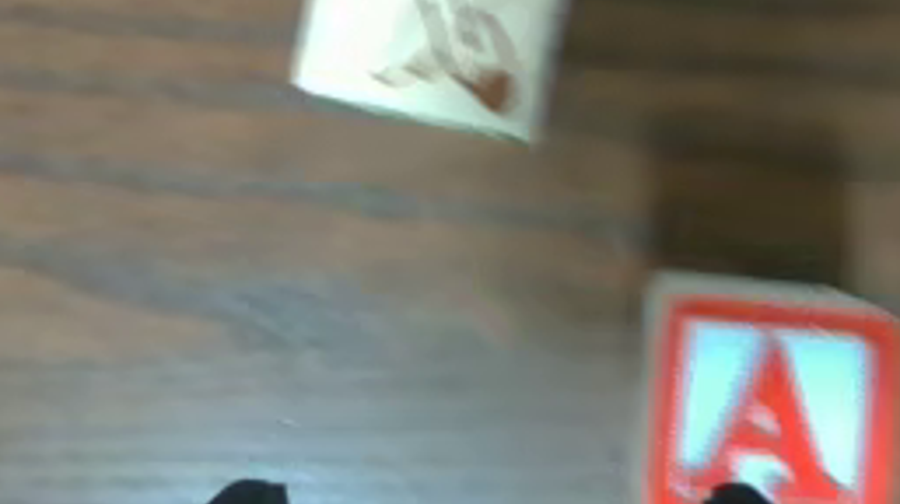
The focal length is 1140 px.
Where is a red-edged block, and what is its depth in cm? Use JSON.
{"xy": [779, 355], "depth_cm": 13.9}
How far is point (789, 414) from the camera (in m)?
0.139
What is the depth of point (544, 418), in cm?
17.2
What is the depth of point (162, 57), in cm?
17.8
